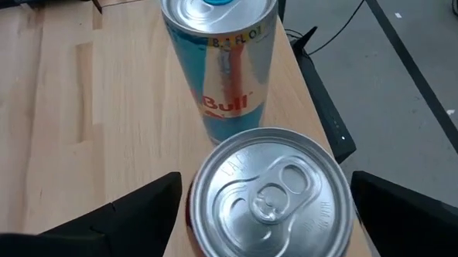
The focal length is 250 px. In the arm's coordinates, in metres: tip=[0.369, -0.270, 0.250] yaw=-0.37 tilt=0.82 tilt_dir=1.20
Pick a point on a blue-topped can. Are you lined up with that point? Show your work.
Blue-topped can: at (220, 27)
Where the gripper would land, going straight down: (270, 180)
Gap right in the image: about -0.021 m
Gap up in the image: about 0.052 m
Image right, in the arm's axes = (cos(yaw), sin(yaw)) = (cos(-0.37), sin(-0.37)) = (0.932, -0.362)
Image up, in the arm's axes = (-sin(yaw), cos(yaw)) = (0.362, 0.932)
Move = gap right * image right + gap up * image up = -0.021 * (0.932, -0.362) + 0.052 * (0.362, 0.932) = (-0.001, 0.056) m
Target = tip + move = (0.369, -0.270) + (-0.001, 0.056) = (0.368, -0.214) m
Length of the move = sqrt((-0.001)^2 + 0.056^2) = 0.056 m
Lined up (within 0.02 m)? 0.056 >= 0.02, so no
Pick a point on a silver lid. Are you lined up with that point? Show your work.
Silver lid: at (272, 211)
Where the gripper would land, going straight down: (270, 180)
Gap right in the image: about -0.002 m
Gap up in the image: about -0.017 m
Image right, in the arm's axes = (cos(yaw), sin(yaw)) = (cos(-0.37), sin(-0.37)) = (0.932, -0.362)
Image up, in the arm's axes = (-sin(yaw), cos(yaw)) = (0.362, 0.932)
Move = gap right * image right + gap up * image up = -0.002 * (0.932, -0.362) + (-0.017) * (0.362, 0.932) = (-0.008, -0.015) m
Target = tip + move = (0.369, -0.270) + (-0.008, -0.015) = (0.361, -0.285) m
Length of the move = sqrt((-0.008)^2 + (-0.015)^2) = 0.017 m
Lined up (within 0.02 m)? 0.017 < 0.02, so yes
